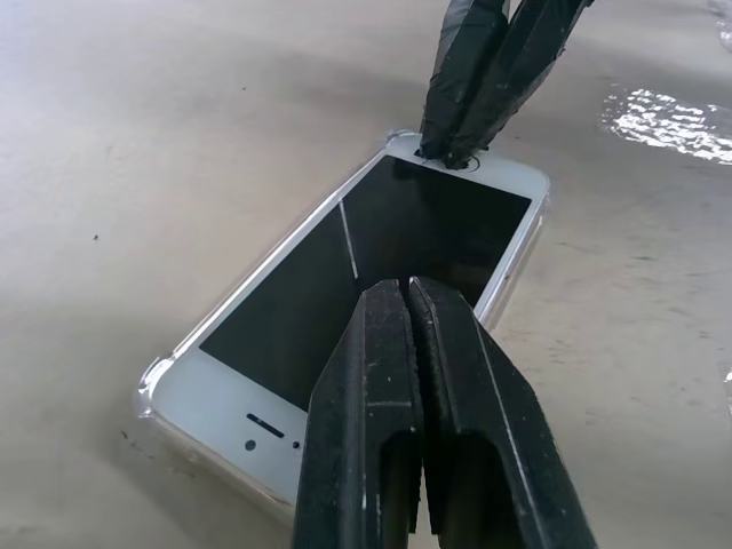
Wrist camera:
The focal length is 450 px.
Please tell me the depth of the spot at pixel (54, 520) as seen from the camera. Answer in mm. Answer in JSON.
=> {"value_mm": 84}
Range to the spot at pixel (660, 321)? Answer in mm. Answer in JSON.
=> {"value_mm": 122}
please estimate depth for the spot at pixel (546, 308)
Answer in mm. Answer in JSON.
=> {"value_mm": 122}
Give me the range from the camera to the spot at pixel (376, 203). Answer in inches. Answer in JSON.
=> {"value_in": 5.4}
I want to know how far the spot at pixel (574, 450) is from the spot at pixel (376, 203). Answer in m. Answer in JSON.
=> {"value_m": 0.083}
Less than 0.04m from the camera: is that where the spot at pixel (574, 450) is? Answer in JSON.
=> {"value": false}
